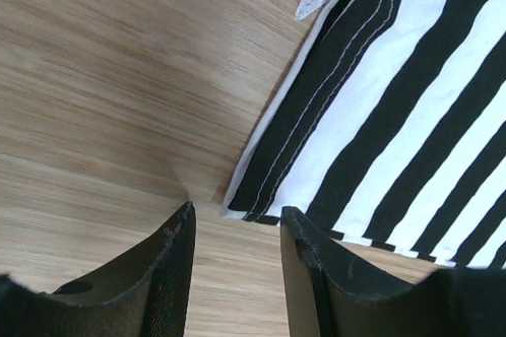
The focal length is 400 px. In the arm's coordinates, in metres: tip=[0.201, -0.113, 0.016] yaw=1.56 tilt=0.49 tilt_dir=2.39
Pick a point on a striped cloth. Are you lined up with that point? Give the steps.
Striped cloth: at (416, 129)
Spot straight below the gripper: (233, 202)
Error right in the picture ~ 0.081 m
Error up in the picture ~ 0.020 m
Picture right, in the arm's axes = (cos(yaw), sin(yaw)) = (cos(1.56), sin(1.56)) = (0.011, 1.000)
Picture up, in the arm's axes = (-sin(yaw), cos(yaw)) = (-1.000, 0.011)
Move = error right * picture right + error up * picture up = 0.081 * (0.011, 1.000) + 0.020 * (-1.000, 0.011) = (-0.019, 0.081) m
Target = tip + move = (0.201, -0.113) + (-0.019, 0.081) = (0.182, -0.032) m
Distance to move = sqrt((-0.019)**2 + 0.081**2) = 0.083 m
Lined up (within 0.02 m)? 0.083 >= 0.02, so no
